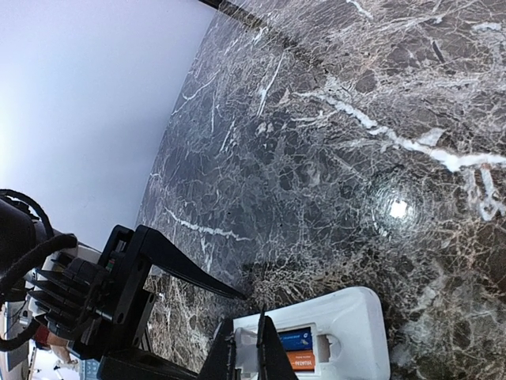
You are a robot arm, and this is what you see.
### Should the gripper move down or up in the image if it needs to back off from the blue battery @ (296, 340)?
Up.

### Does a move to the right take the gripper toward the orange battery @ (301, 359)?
Yes.

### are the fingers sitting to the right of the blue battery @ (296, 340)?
No.

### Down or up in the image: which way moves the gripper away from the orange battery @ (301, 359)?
Up.

